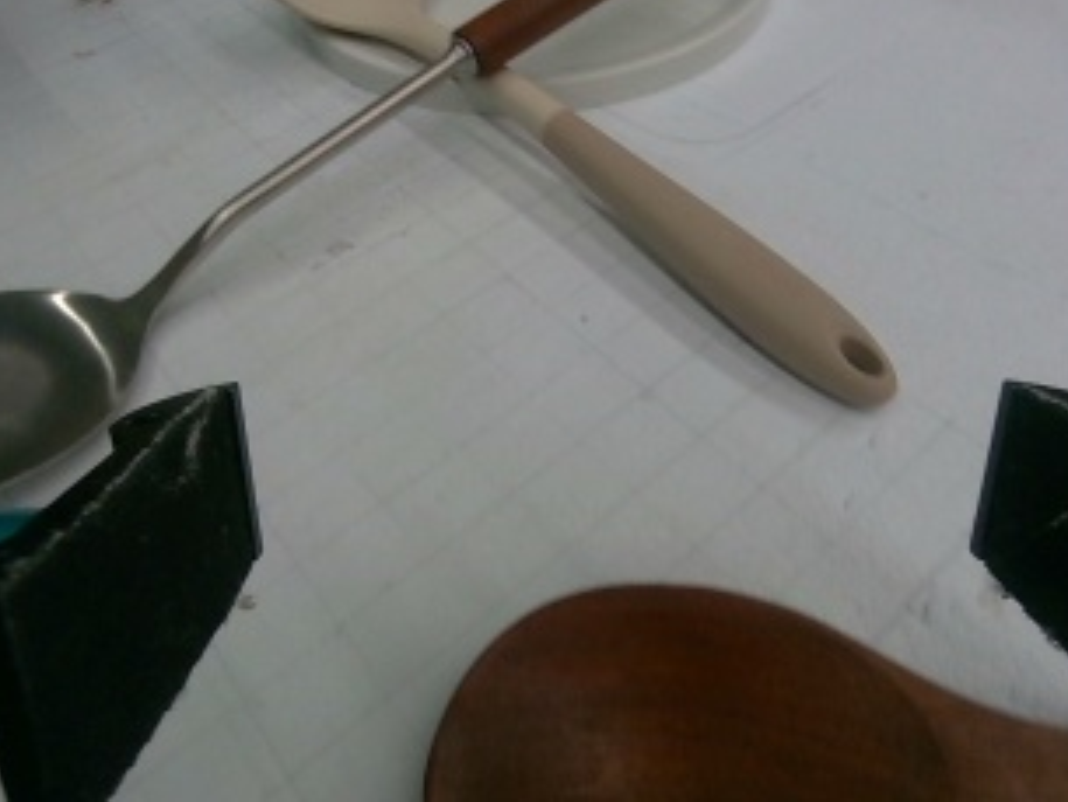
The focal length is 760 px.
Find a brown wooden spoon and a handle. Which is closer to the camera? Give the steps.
Brown wooden spoon: pixel (660, 691), depth ≈ 14.4 cm
Handle: pixel (765, 299), depth ≈ 19.6 cm
Compare the depths: 14.4 < 19.6
Closer: brown wooden spoon
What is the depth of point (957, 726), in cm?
13.4
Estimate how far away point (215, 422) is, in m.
0.08
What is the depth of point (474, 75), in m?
0.25
